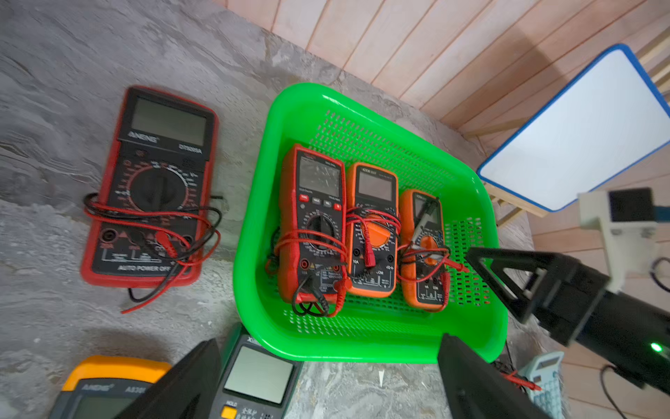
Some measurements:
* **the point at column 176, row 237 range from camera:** 21.6 centimetres
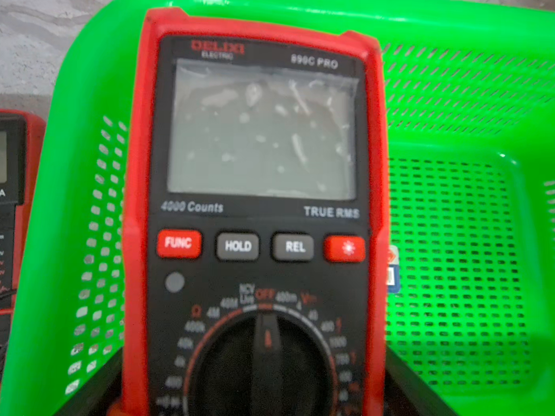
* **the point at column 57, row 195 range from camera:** 10.5 centimetres
